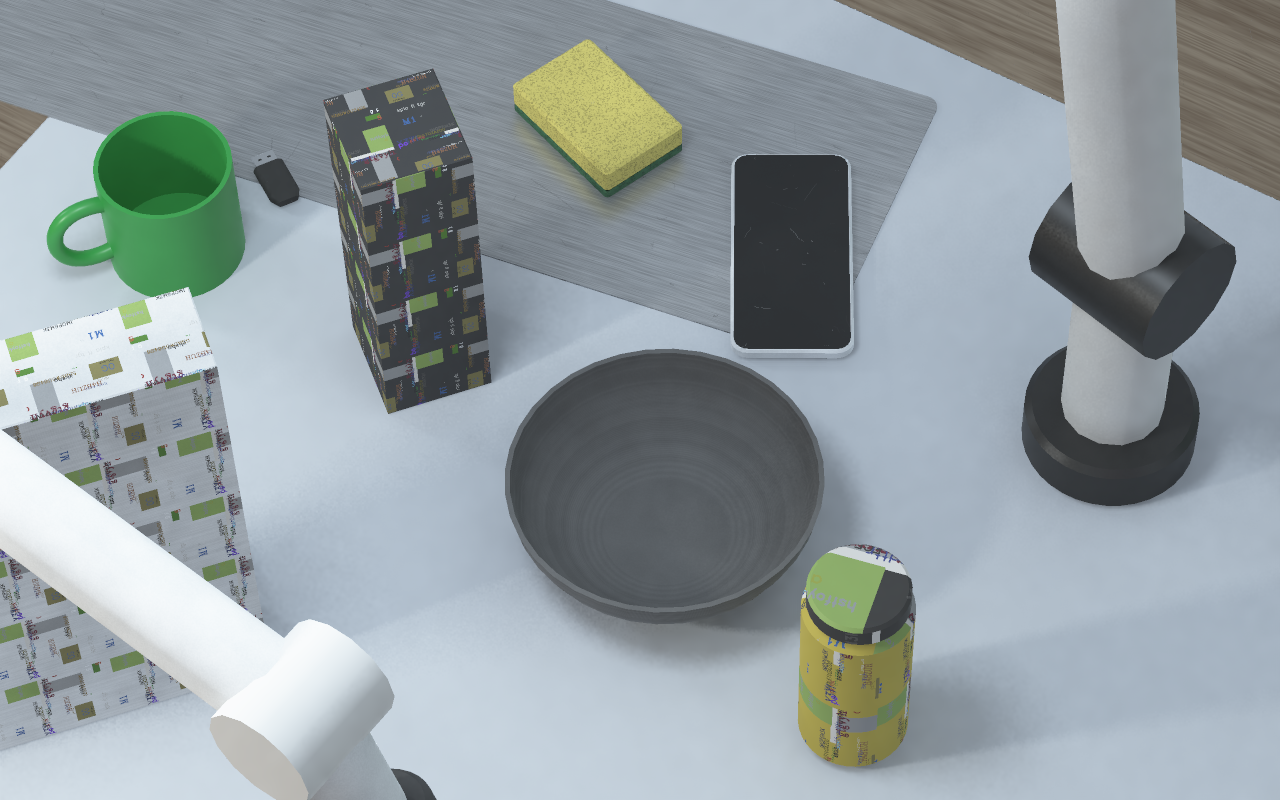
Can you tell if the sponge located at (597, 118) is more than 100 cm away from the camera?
yes
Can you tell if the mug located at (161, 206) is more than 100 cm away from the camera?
yes
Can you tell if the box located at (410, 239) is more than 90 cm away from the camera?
yes
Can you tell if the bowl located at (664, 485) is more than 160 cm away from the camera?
yes
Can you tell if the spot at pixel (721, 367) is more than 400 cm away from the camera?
no
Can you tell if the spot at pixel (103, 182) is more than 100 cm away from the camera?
yes
